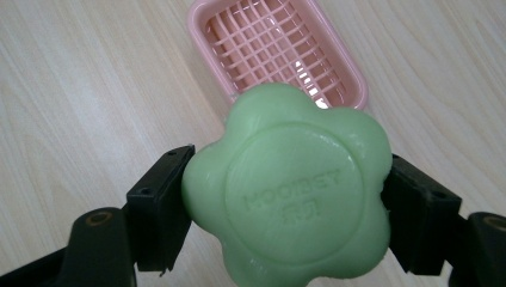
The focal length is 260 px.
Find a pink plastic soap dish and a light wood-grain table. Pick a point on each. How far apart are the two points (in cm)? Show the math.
Pink plastic soap dish: at (281, 50), depth ≈ 18.8 cm
Light wood-grain table: at (71, 90), depth ≈ 19.5 cm
Gap across the image ≈ 16.0 cm
Depth gap = 19.5 - 18.8 = 0.7 cm
Straight-line distance = √(gap across the image² + depth gap²) = √(16.0² + 0.7²) = 16.0 cm
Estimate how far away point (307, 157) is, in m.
0.066
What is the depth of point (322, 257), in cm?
6.8
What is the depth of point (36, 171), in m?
0.190
